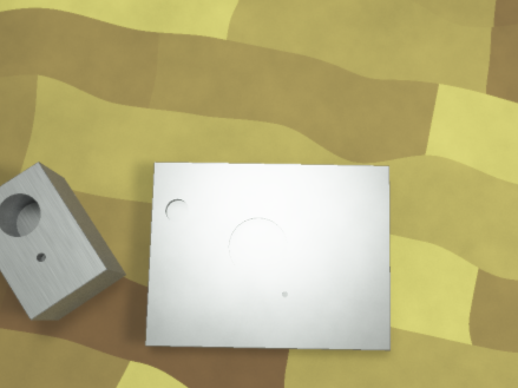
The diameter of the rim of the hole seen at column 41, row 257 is 6 millimeters.
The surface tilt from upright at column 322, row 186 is 90°.
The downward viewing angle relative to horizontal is 79°.
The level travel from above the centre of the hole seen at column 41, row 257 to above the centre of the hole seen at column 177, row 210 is 87 millimeters.
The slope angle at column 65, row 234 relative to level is 0°.
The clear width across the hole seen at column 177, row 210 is 16 millimeters.
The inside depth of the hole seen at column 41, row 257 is 9 millimeters.
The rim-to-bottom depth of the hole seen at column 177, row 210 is 6 millimeters.
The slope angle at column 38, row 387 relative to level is 0°.
